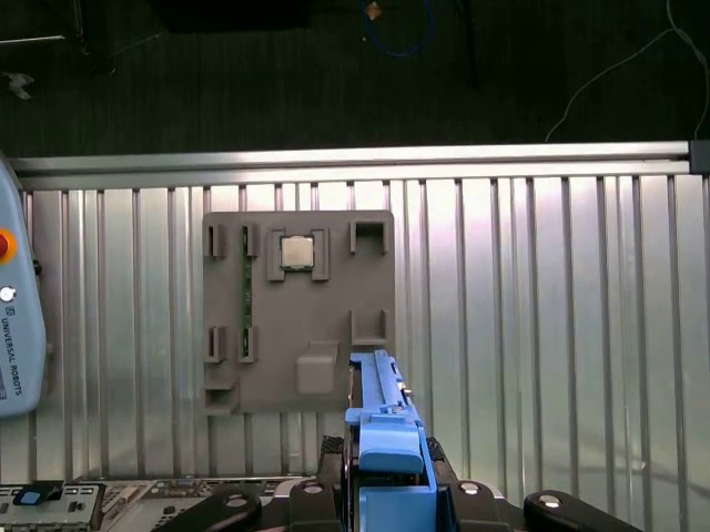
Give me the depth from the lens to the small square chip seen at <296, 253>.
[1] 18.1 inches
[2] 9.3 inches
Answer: 1
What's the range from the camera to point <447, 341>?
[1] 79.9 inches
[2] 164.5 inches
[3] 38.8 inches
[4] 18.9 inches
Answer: 4
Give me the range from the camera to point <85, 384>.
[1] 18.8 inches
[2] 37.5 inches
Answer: 1
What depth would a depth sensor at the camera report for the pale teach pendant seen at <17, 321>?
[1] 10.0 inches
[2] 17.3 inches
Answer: 2
